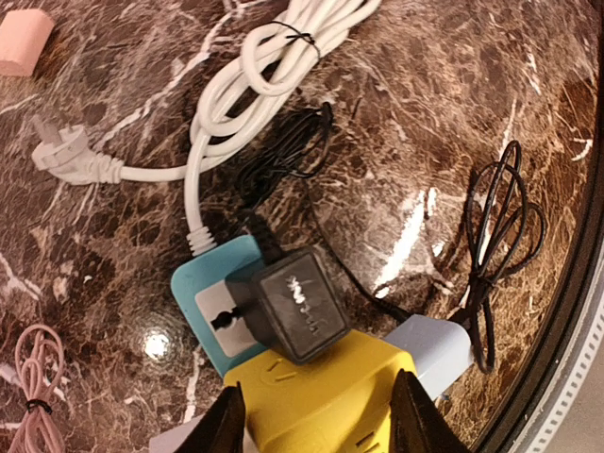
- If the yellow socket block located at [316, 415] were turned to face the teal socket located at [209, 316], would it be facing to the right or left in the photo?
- Left.
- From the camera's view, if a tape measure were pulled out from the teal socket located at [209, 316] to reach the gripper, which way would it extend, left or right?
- Right.
